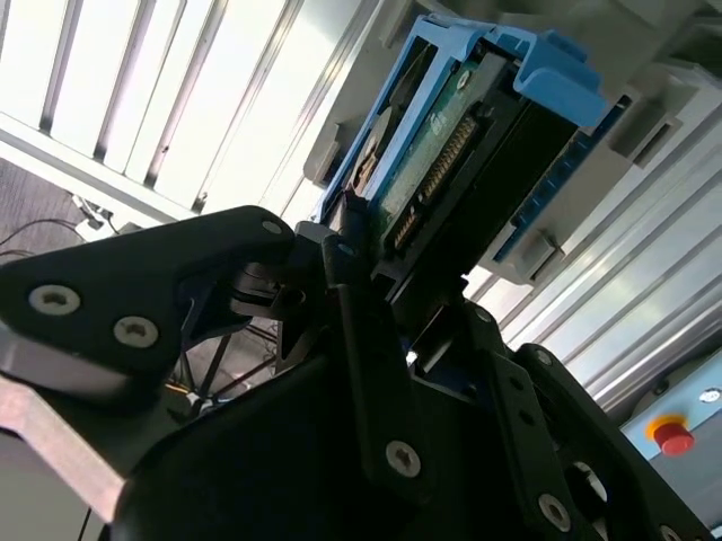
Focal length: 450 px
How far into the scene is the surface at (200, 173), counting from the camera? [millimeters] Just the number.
342
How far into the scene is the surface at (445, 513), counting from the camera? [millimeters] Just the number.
67
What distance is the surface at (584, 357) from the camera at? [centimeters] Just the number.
42.4
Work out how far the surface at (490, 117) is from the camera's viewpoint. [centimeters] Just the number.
10.4
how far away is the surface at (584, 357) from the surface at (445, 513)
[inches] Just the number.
16.3
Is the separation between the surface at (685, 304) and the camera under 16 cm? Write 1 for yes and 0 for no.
0
